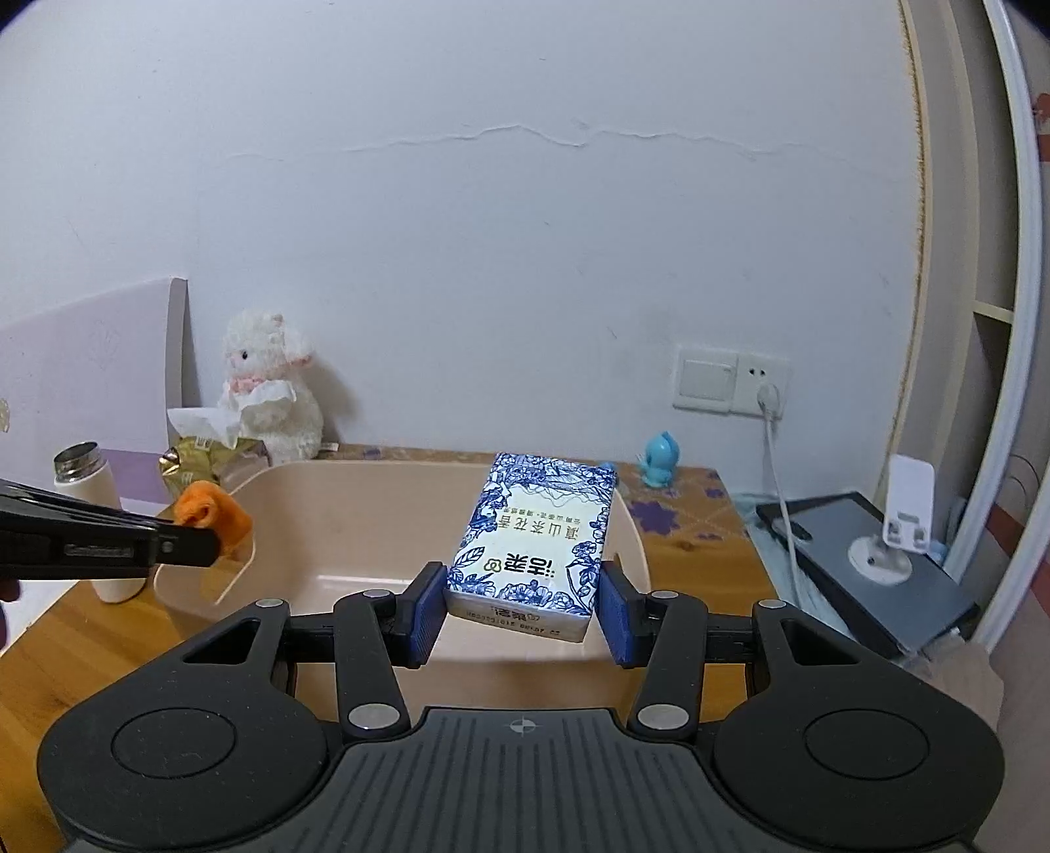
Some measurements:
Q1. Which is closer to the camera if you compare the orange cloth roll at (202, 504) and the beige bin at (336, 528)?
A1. orange cloth roll

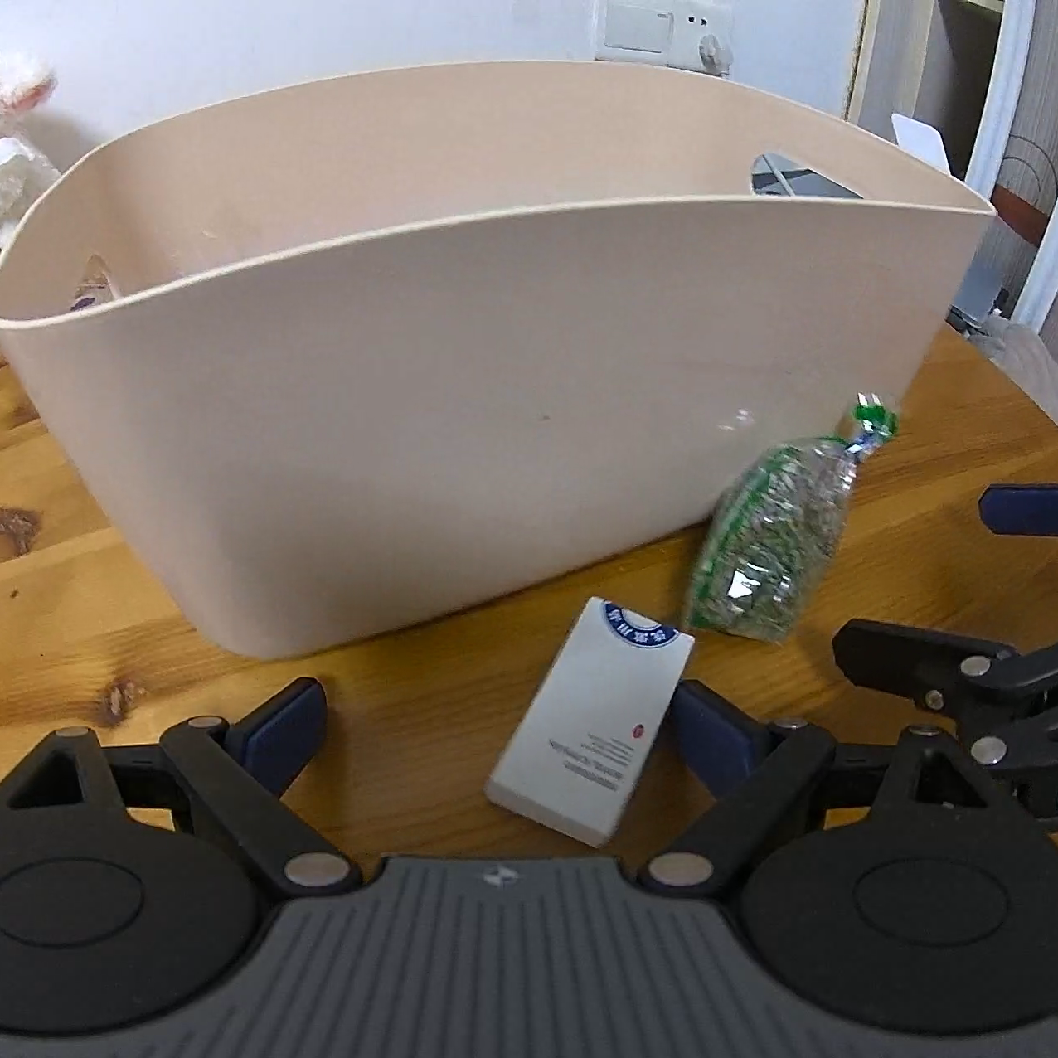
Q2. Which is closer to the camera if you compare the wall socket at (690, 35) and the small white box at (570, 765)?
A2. small white box

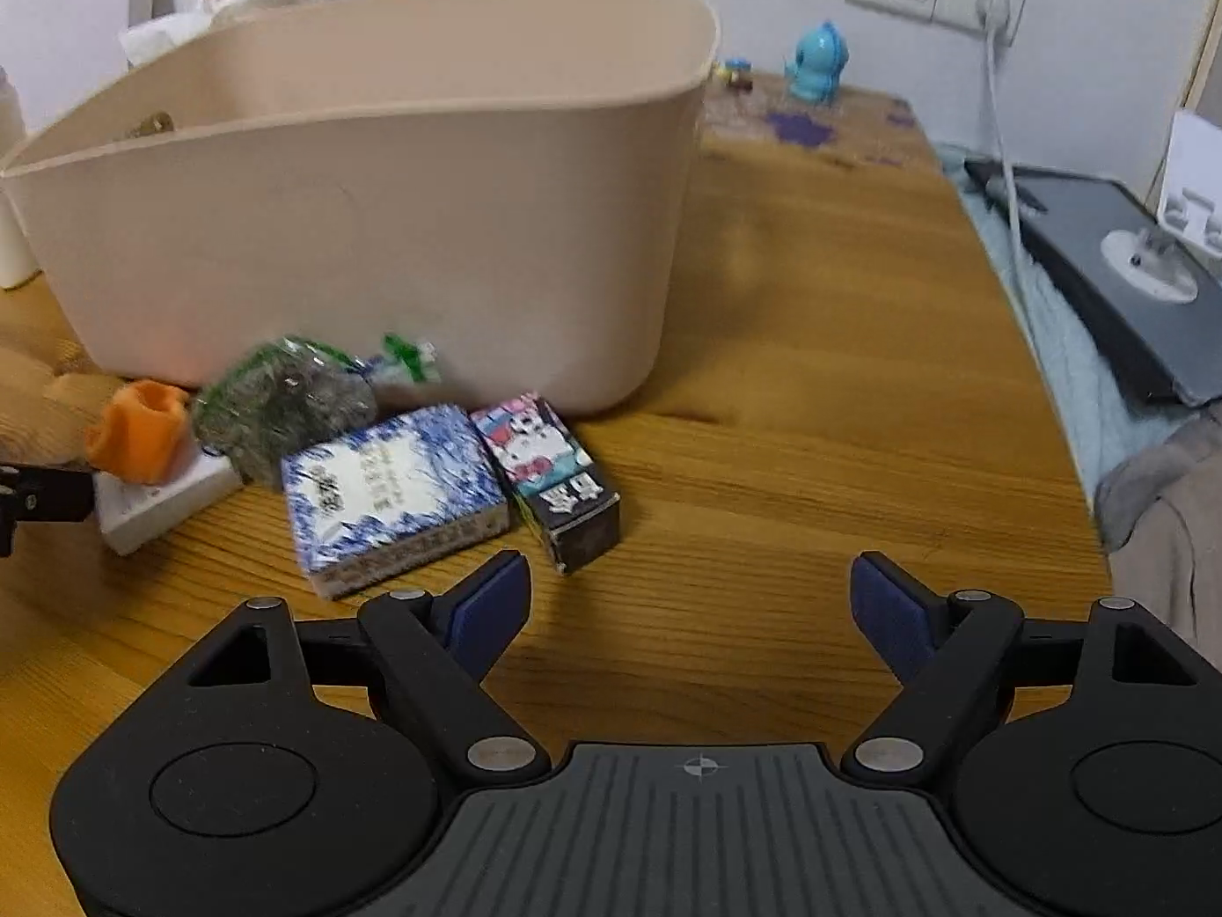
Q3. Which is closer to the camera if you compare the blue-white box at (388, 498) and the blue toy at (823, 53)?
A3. blue-white box

